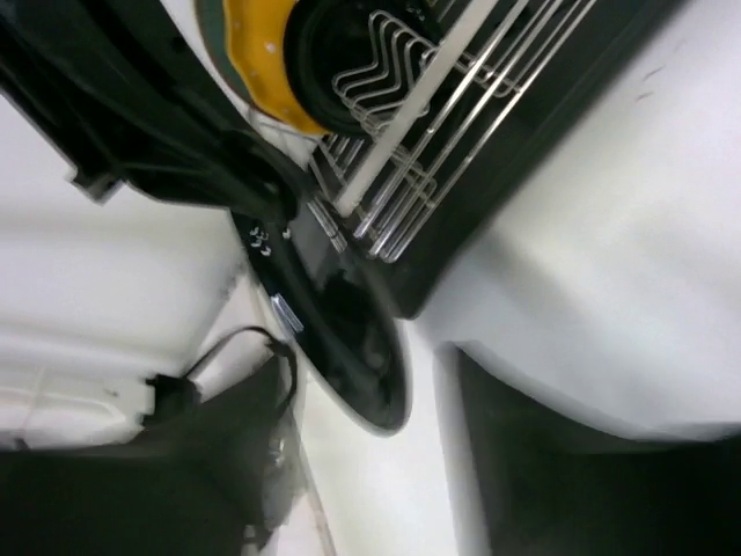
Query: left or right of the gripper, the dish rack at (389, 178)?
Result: Going by the photo, right.
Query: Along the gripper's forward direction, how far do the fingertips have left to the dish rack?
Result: 0.277 m more.
